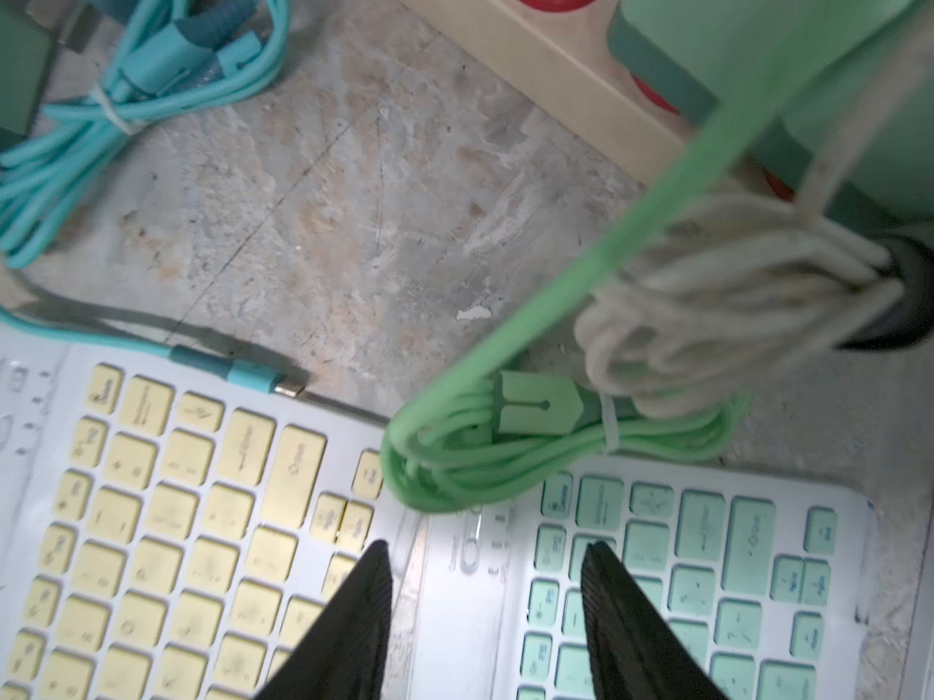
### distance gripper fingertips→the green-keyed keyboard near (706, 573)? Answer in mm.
87 mm.

